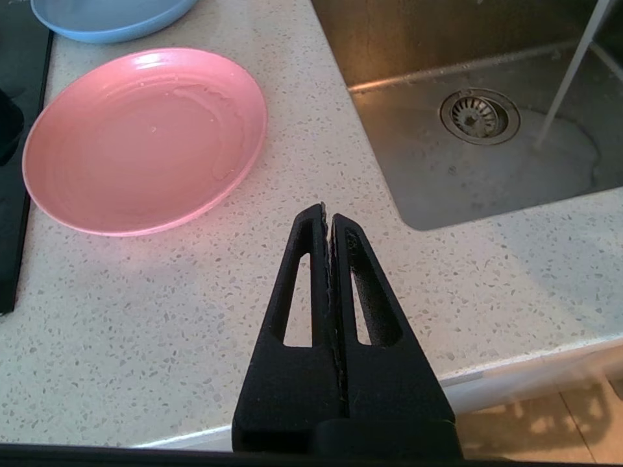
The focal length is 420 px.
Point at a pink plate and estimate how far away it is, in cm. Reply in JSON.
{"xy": [147, 135], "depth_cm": 36.7}
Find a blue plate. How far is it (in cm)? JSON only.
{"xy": [95, 20], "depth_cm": 46.0}
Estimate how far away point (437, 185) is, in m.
0.57
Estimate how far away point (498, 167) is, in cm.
57.9
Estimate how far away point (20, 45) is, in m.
0.45
